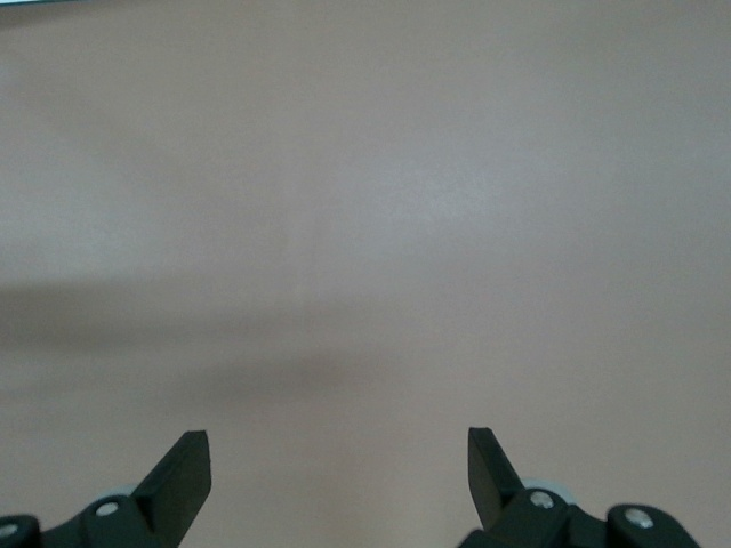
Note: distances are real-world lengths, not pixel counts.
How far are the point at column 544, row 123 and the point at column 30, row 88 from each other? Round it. 0.73 m.
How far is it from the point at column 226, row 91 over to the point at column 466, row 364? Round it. 0.52 m.
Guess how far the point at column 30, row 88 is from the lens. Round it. 0.62 m.
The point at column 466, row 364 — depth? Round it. 0.64 m.
